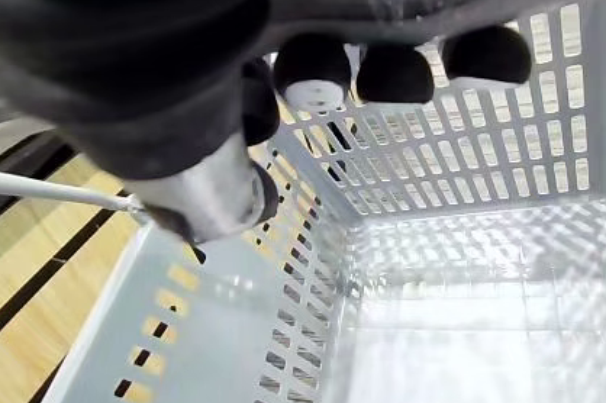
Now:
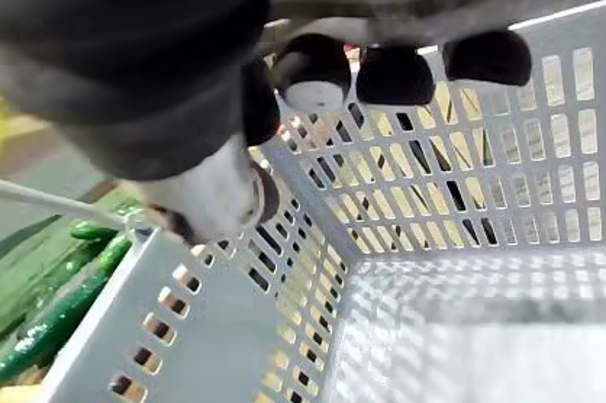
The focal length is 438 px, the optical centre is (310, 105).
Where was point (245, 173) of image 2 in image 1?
on the gripper
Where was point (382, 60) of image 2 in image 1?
on the gripper
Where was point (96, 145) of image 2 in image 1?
on the gripper
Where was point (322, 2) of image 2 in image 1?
on the gripper
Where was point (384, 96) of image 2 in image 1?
on the gripper
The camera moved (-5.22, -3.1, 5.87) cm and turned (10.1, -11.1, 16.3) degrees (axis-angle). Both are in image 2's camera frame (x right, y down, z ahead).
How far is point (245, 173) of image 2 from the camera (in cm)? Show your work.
In image 1: it moves with the camera, so can't triangulate
Depth by eye ≈ 9.2 cm
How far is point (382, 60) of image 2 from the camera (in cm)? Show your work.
In image 1: it moves with the camera, so can't triangulate
Depth by eye ≈ 12.0 cm
